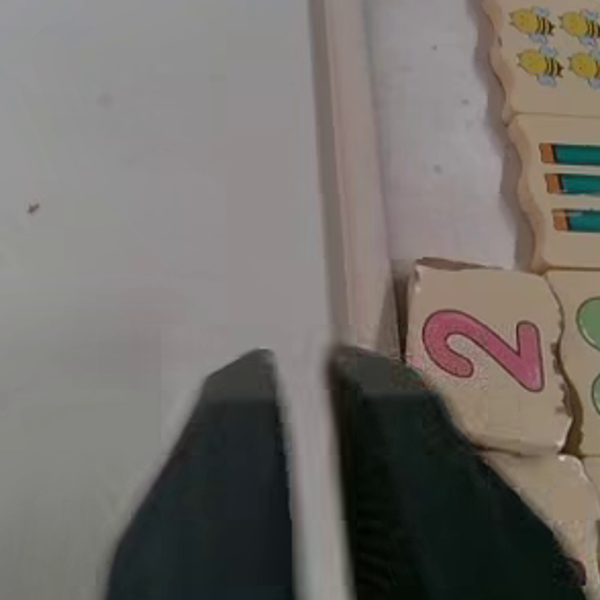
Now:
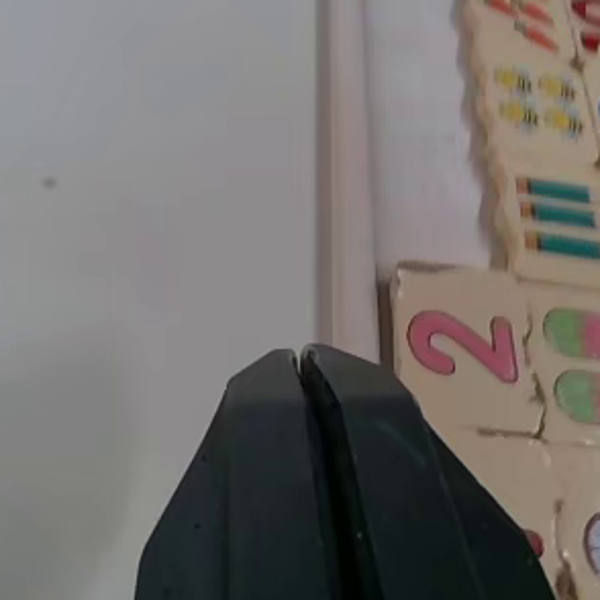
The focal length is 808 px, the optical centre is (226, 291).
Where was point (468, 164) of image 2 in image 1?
[486, 130]
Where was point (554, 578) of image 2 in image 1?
out of view
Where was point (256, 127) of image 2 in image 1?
[250, 113]
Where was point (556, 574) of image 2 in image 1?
out of view
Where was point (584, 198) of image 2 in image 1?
out of view
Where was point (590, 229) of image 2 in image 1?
out of view
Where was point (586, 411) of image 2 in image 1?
out of view
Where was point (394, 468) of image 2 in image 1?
on the gripper
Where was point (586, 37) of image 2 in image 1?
out of view
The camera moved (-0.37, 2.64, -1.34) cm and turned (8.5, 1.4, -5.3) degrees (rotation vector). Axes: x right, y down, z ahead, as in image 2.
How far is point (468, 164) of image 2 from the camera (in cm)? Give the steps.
Match in image 1: (486, 130)
Lens distortion: small
Corrected for the turn = (486, 130) rotated by (-8.5, -1.4, 5.3) degrees = (468, 276)
Shift in y = 276 - 164 = 112 px
Pixels from centre = 276 - 291 = -15 px
Depth = (focal length × move down - pixels from centre × move ahead) / shift = (808 × 2.64 - (-15) × (-1.34)) / 112 = (2133.12 - 20.1) / 112 = 2113.02 / 112 = 18.9 cm
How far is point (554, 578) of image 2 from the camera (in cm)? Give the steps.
Match in image 1: out of view, so can't triangulate
Depth by eye ≈ 13.2 cm
